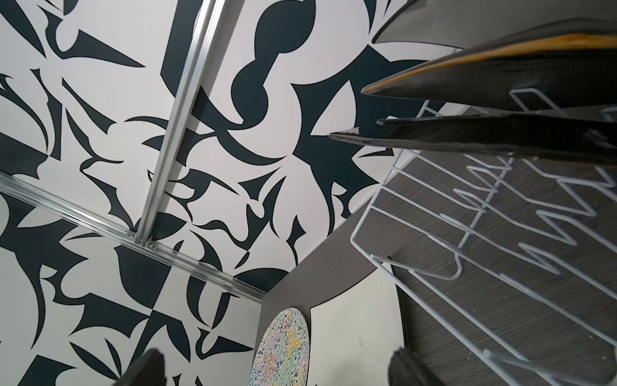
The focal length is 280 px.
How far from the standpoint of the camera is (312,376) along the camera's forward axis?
1.600ft

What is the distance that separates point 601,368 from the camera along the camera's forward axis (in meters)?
0.23

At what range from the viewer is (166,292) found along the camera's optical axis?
2.476 feet

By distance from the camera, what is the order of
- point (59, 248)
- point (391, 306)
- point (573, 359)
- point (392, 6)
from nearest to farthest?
point (573, 359) → point (391, 306) → point (392, 6) → point (59, 248)

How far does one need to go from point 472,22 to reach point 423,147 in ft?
0.56

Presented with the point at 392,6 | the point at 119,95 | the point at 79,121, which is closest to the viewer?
the point at 392,6

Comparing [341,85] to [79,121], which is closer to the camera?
[341,85]

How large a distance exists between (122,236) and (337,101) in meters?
0.67

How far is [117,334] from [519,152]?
815 mm

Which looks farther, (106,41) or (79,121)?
(79,121)

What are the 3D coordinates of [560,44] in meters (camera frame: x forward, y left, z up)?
(0.127, -0.099, 0.055)

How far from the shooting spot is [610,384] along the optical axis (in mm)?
220

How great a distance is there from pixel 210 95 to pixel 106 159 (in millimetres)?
314

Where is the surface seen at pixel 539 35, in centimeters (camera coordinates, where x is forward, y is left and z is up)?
(13.6, -9.8, 6.3)

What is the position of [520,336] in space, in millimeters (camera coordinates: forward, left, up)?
(277, -189, -122)

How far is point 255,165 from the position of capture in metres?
0.62

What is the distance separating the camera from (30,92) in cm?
51.7

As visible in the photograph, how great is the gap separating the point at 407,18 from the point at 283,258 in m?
0.65

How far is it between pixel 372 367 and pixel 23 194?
895 mm

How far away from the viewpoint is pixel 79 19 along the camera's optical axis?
44.0cm

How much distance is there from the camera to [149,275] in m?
0.75

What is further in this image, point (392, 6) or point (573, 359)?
point (392, 6)

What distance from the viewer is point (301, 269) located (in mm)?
721
